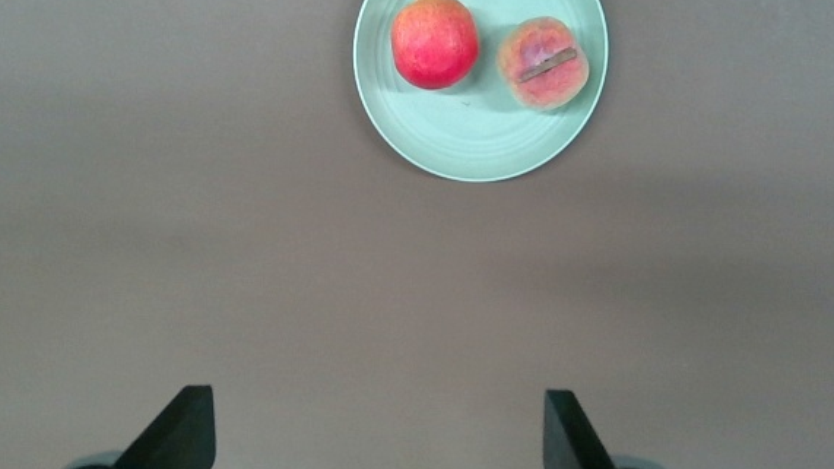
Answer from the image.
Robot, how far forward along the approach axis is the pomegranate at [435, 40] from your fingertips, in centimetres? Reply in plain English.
Estimated 31.5 cm.
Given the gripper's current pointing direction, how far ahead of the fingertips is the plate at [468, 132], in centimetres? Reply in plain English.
About 38.6 cm.
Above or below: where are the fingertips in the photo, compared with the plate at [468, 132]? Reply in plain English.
In the photo, the fingertips are below the plate at [468, 132].
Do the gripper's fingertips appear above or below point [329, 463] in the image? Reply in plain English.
In the image, the gripper's fingertips are above point [329, 463].
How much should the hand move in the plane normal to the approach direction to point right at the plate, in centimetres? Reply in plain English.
5.9 cm right and 7.7 cm up to line up with the plate.
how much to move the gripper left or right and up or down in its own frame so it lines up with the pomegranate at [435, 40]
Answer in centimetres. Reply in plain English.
The alignment correction needed for the pomegranate at [435, 40] in gripper coordinates is 2.6 cm right and 15.1 cm up.
